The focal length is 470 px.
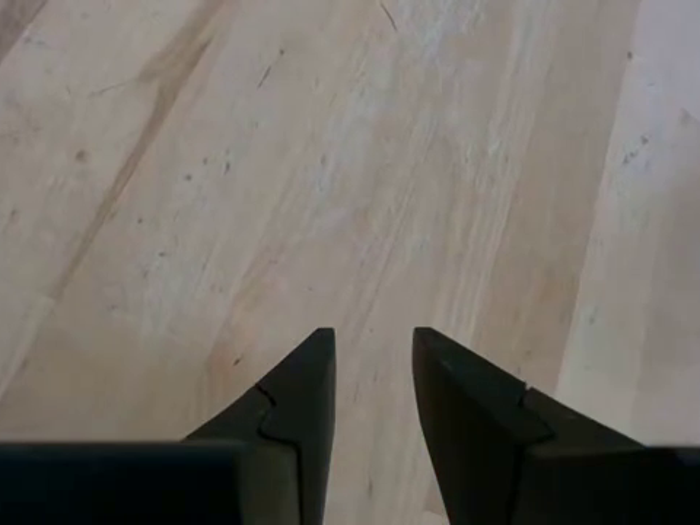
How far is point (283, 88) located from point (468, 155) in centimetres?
8.4

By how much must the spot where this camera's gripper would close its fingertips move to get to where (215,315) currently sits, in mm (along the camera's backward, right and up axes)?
(-39, -48, 2)

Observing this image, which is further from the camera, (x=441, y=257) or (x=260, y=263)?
(x=441, y=257)

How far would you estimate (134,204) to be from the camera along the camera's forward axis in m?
0.144

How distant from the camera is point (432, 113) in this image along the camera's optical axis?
0.201 metres

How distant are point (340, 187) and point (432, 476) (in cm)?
11.1

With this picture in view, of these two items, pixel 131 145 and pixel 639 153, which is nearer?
pixel 131 145

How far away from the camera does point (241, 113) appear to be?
0.165 m

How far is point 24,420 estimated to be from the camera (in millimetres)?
123

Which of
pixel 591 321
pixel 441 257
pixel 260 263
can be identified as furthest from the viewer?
pixel 591 321

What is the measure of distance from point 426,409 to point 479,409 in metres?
0.026

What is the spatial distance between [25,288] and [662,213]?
0.288 m

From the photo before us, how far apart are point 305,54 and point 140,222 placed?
90mm

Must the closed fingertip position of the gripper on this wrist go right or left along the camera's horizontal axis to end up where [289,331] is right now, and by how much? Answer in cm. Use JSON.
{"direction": "left", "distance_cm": 2.6}

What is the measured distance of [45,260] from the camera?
131 mm

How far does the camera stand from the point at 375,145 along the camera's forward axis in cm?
18.6

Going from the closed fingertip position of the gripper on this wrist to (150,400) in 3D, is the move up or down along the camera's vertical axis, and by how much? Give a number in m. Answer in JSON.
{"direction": "down", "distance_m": 0.022}

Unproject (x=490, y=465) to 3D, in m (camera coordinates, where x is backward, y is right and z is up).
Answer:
(-0.068, 0.020, -0.029)

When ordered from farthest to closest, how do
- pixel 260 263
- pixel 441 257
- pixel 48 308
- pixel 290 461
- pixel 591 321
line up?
1. pixel 591 321
2. pixel 441 257
3. pixel 260 263
4. pixel 48 308
5. pixel 290 461

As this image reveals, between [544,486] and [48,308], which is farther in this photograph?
[48,308]

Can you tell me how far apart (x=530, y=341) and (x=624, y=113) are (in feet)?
0.473

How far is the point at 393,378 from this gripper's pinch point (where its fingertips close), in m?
0.067

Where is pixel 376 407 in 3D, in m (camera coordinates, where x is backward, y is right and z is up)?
(-0.167, 0.009, -0.051)

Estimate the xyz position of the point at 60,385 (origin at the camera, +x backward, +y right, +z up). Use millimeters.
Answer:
(-128, -81, -35)

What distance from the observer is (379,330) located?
173 mm

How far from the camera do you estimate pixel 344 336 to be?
16.7 centimetres

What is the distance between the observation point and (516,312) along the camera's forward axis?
20.2 cm
